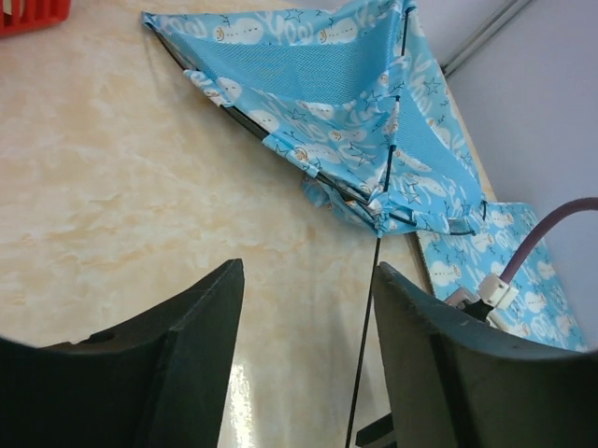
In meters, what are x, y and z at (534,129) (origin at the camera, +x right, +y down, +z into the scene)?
(0.441, -0.182, 0.689)

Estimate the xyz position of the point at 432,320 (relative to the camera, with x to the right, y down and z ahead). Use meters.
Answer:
(0.031, 0.023, 0.086)

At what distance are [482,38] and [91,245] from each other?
2.740ft

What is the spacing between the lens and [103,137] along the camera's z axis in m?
0.359

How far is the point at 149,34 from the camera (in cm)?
44.1

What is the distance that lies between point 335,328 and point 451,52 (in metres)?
0.721

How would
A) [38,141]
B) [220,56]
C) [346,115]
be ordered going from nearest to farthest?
[38,141]
[220,56]
[346,115]

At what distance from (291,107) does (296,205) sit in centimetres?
11.5

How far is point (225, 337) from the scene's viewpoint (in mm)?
120

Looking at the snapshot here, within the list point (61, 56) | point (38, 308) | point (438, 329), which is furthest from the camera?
point (61, 56)

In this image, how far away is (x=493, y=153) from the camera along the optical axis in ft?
2.495

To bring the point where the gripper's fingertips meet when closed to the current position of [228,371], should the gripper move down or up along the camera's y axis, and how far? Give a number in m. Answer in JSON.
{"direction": "down", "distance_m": 0.031}

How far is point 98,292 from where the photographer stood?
11.87 inches

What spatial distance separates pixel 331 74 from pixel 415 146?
0.156 m

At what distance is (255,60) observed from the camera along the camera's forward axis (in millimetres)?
448

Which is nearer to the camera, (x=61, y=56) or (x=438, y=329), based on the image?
(x=438, y=329)

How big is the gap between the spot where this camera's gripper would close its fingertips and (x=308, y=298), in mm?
254

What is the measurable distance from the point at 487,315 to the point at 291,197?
256 mm

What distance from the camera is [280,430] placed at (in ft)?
1.069

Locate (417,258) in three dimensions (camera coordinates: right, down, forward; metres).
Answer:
(0.157, 0.046, 0.505)

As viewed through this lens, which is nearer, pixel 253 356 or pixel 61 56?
pixel 253 356

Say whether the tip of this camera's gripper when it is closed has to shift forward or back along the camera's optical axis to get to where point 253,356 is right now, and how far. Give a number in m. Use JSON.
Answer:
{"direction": "forward", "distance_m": 0.193}

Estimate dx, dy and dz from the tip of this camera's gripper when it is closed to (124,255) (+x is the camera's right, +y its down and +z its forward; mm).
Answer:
(-160, 8, 174)

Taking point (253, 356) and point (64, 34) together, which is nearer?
point (253, 356)

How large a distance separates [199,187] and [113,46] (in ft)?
0.636

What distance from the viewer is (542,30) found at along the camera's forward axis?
0.678 metres

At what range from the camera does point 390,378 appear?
116mm
